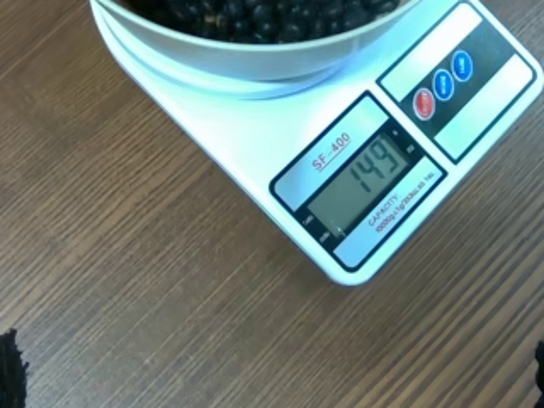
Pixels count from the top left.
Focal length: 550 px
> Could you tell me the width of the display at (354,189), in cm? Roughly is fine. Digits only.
2
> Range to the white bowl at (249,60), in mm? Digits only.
188
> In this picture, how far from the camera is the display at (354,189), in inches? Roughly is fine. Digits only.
10
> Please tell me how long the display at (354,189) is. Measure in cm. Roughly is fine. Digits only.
5
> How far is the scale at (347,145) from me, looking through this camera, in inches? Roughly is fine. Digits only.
10
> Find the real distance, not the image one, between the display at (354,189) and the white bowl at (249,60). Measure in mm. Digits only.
91
